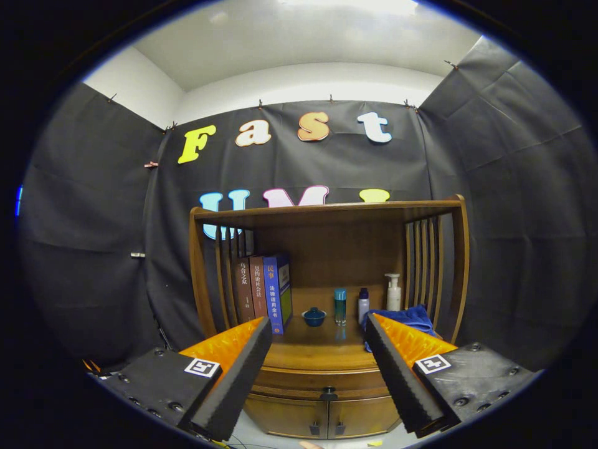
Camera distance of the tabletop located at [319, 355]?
It's 0.380 meters away.
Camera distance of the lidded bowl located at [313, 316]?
It's 0.548 meters away.
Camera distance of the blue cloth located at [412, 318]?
It's 0.392 meters away.
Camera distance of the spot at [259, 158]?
It's 1.133 meters away.
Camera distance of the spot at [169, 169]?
It's 1.190 meters away.
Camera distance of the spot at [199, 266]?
It's 0.387 meters away.
